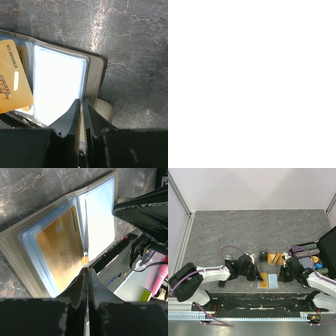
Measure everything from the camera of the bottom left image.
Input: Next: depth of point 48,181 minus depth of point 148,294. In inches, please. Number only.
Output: -20.5
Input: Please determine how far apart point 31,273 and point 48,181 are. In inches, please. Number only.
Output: 3.5
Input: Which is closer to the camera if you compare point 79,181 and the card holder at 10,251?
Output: card holder at 10,251
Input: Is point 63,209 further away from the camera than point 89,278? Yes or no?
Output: yes
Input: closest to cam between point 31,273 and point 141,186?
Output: point 31,273
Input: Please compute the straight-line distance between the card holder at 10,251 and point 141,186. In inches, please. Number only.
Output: 9.2
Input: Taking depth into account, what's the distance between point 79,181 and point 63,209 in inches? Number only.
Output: 1.4
